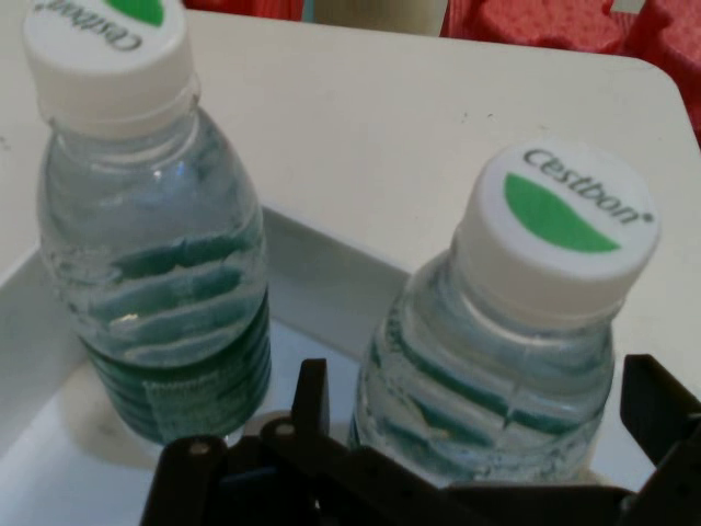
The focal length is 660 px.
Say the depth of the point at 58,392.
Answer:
about 11.2 inches
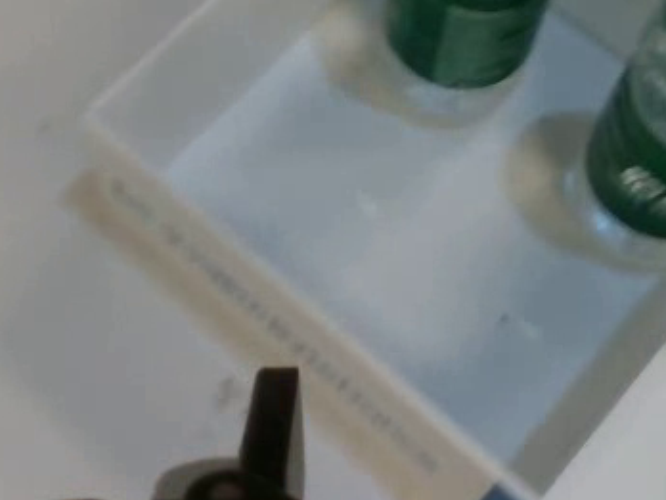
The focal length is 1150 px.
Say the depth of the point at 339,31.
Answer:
about 19.4 inches
